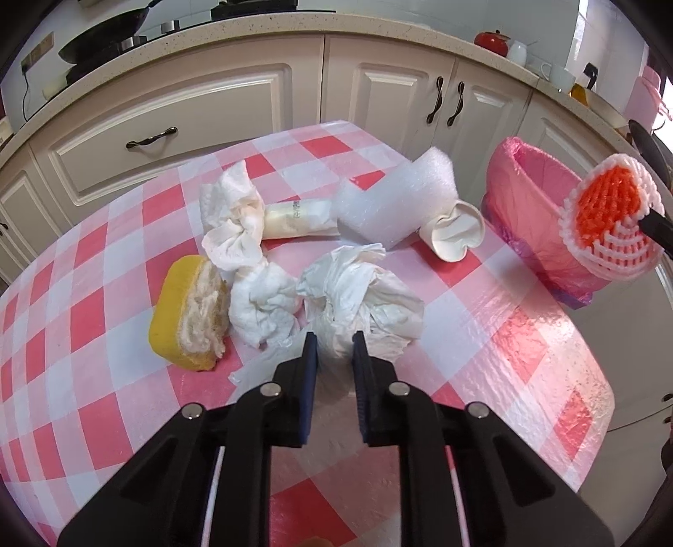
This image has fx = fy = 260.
> Say which is more distant from the camera: the spot at (247, 192) or the spot at (496, 416).
the spot at (247, 192)
> How far are the spot at (247, 192) and the spot at (281, 423) from each other?
0.140 metres
> Is the spot at (281, 423) nearer the camera than the spot at (468, 358), or is it the reverse?
the spot at (281, 423)
> Could you estimate how far the spot at (398, 325) is from the camera?
0.136 metres
> How far back from the lens is the spot at (506, 112)?
0.501 metres
> depth of the spot at (382, 495)
0.118 metres
